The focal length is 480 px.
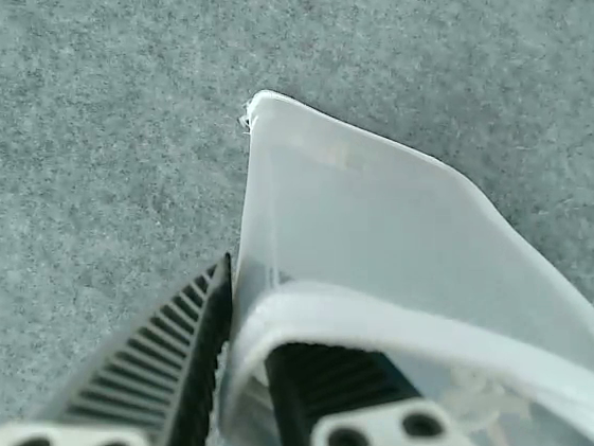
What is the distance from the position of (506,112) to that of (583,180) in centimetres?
6.9

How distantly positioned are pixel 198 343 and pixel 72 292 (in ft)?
0.656

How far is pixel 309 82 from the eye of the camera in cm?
29.0

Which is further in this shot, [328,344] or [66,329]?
[66,329]

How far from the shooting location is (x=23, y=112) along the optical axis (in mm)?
263

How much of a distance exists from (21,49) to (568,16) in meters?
0.344

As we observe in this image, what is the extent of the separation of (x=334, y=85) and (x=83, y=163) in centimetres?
15.4

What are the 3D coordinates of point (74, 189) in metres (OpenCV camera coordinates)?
(-0.126, -0.019, 0.267)

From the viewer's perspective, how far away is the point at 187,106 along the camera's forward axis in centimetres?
27.7

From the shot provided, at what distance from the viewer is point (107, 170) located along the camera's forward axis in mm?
270

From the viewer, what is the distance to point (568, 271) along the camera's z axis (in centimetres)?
31.7

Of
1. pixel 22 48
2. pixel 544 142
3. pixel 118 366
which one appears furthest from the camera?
pixel 544 142

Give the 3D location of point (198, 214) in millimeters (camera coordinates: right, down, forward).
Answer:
(-58, -5, 278)

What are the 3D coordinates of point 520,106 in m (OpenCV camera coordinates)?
(0.144, -0.075, 0.314)

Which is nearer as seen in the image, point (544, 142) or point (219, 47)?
point (219, 47)

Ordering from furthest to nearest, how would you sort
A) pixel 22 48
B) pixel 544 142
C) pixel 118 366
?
1. pixel 544 142
2. pixel 22 48
3. pixel 118 366

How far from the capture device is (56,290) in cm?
26.5

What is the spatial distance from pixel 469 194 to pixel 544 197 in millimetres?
53

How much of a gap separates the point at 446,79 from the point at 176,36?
0.168m

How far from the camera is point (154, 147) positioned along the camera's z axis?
27.4cm

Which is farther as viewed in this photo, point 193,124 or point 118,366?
point 193,124

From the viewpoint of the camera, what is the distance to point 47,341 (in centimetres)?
26.4

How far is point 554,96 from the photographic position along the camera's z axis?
319 mm
